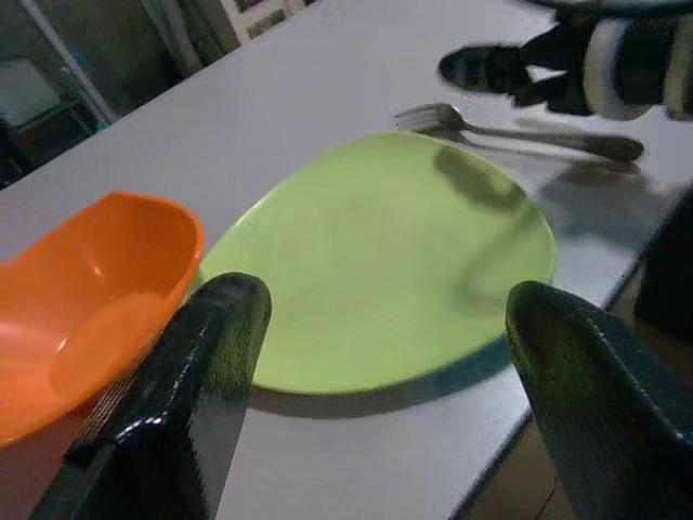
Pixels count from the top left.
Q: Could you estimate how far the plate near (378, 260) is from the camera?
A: 26.8 centimeters from the camera.
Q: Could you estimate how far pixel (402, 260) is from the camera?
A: 26.1 centimeters from the camera.
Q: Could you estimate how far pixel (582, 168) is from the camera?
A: 27.1 centimeters from the camera.
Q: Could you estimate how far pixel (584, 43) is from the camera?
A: 22.5 centimeters from the camera.
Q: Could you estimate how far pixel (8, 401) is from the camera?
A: 24.3 centimeters from the camera.
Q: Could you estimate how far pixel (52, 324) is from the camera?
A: 30.4 centimeters from the camera.
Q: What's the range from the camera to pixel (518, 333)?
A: Looks like 9.6 centimeters.
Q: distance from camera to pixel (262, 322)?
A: About 10.4 centimeters.
